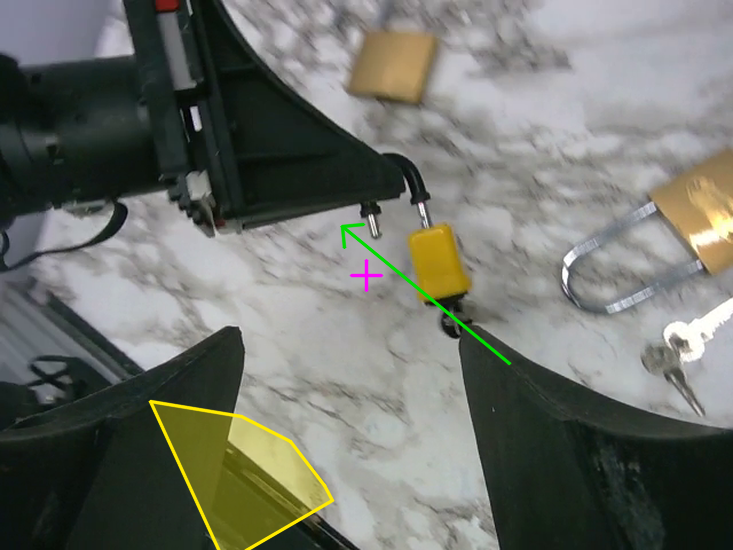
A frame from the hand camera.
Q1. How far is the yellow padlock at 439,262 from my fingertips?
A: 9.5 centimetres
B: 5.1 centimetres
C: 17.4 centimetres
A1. A

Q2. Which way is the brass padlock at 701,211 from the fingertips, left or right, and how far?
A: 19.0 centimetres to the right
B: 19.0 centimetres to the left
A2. A

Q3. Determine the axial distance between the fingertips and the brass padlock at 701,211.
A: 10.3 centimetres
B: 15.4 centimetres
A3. A

